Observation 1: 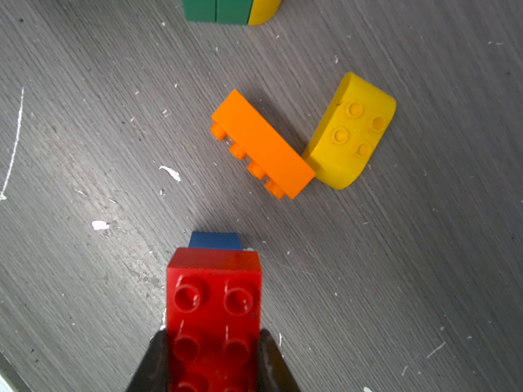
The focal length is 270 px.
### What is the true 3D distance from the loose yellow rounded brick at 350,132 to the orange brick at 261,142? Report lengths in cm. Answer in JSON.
{"result_cm": 5.5}

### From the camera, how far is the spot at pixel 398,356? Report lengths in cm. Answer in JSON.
{"result_cm": 21.5}

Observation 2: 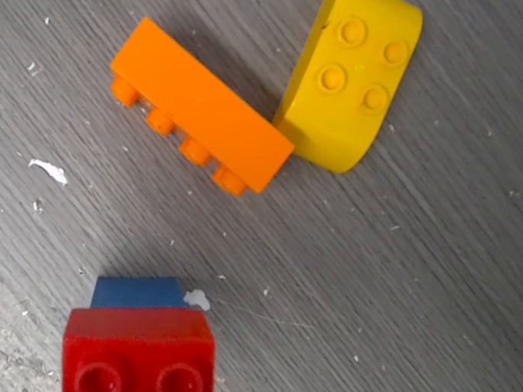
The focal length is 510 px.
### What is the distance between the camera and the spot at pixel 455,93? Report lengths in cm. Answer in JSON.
{"result_cm": 21.8}

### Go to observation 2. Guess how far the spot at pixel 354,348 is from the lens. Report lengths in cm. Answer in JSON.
{"result_cm": 21.7}

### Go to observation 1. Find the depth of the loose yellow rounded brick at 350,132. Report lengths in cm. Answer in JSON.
{"result_cm": 16.6}

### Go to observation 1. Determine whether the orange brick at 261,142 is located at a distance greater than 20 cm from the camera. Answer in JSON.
{"result": false}

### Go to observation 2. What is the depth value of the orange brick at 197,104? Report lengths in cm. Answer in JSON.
{"result_cm": 16.4}

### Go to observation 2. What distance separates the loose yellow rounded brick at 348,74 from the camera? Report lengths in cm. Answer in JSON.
{"result_cm": 18.6}

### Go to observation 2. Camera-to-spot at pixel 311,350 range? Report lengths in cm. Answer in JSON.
{"result_cm": 21.3}

